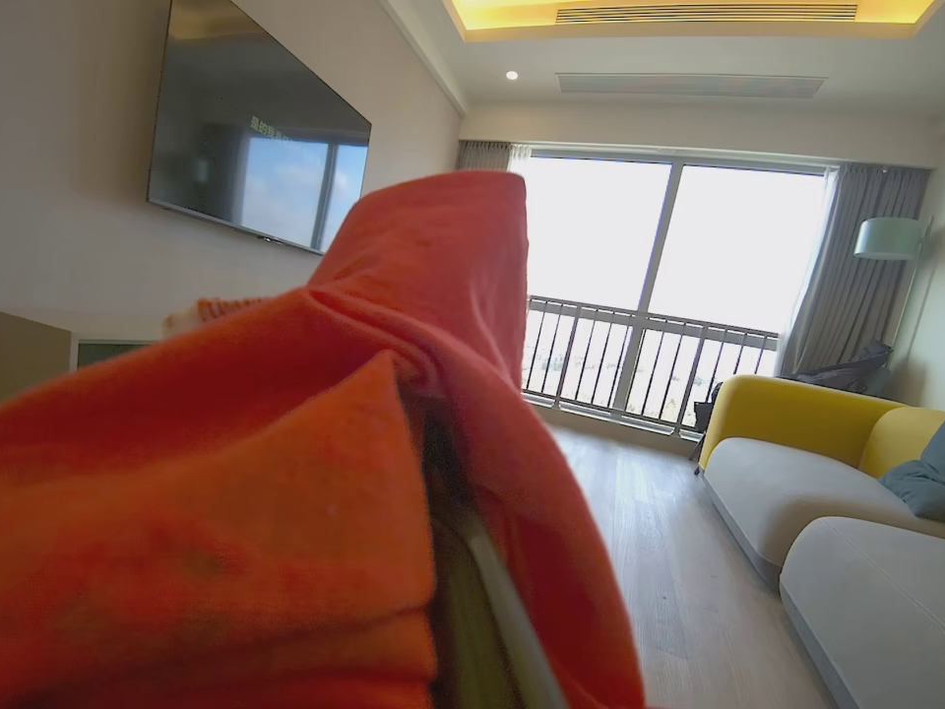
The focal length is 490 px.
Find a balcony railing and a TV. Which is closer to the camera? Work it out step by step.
Balcony railing: pixel (620, 362), depth: about 345.3 cm
TV: pixel (261, 136), depth: about 178.8 cm
Depths: 178.8 < 345.3
Closer to the camera: TV
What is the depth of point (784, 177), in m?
3.06
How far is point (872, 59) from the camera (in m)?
2.40
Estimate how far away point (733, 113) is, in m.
3.06
